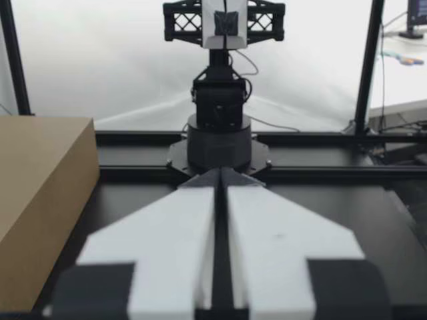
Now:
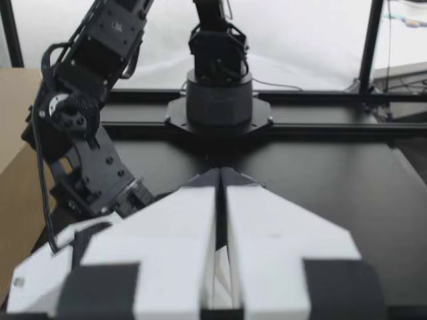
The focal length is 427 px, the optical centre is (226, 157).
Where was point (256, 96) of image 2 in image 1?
[255, 138]
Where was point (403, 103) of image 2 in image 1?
[399, 144]
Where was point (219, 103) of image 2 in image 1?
[219, 148]
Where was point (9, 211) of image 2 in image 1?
[15, 264]
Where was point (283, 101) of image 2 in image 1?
[281, 143]
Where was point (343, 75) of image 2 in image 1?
[339, 116]
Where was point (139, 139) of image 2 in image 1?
[141, 182]
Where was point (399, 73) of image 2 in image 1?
[394, 112]
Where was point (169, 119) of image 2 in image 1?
[170, 163]
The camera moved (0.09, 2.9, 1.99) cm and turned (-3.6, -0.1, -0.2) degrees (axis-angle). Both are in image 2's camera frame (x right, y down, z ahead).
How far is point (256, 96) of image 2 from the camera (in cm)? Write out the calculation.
Match in image 1: (255, 138)
Lens distortion: small
With the camera's turn undone = (255, 138) rotated by (3.6, 0.1, 0.2) degrees = (256, 111)
Shift in y = 111 - 96 = 15 px
Pixels from centre = 111 - 157 = -46 px
Depth = (focal length × move down - pixels from centre × move ahead) / shift = (427 × 2.9 - (-46) × 1.99) / 15 = (1238.3 - (-91.54)) / 15 = 1329.84 / 15 = 88.7 cm
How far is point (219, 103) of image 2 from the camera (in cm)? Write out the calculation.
Match in image 1: (219, 148)
Lens distortion: small
With the camera's turn undone = (219, 148) rotated by (3.6, 0.1, 0.2) degrees = (220, 121)
Shift in y = 121 - 103 = 18 px
Pixels from centre = 121 - 157 = -36 px
Depth = (focal length × move down - pixels from centre × move ahead) / shift = (427 × 2.9 - (-36) × 1.99) / 18 = (1238.3 - (-71.64)) / 18 = 1309.94 / 18 = 72.8 cm
